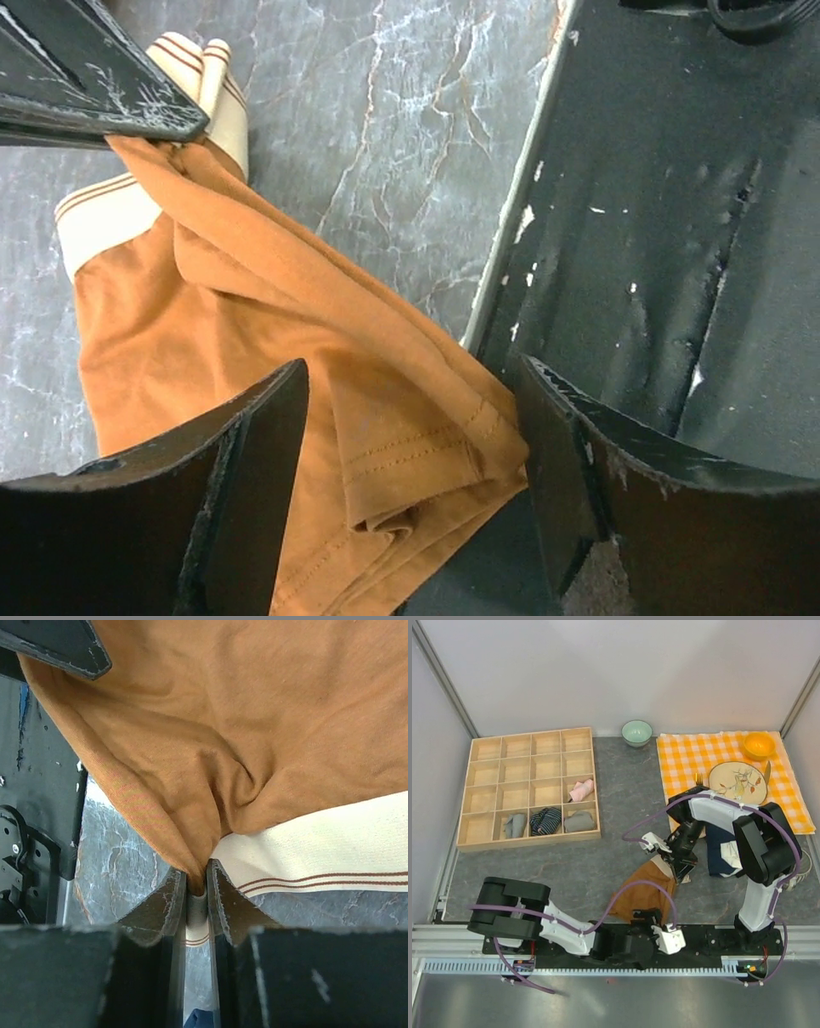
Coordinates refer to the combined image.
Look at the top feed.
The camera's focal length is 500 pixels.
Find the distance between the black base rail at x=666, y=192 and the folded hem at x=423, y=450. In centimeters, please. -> 10.0 centimeters
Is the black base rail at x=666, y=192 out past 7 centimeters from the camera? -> Yes
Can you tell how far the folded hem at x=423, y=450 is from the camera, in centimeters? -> 14.3 centimeters
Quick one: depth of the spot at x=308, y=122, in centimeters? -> 20.6 centimeters
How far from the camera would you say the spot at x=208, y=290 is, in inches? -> 7.5 inches
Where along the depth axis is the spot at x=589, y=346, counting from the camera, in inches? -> 5.7 inches
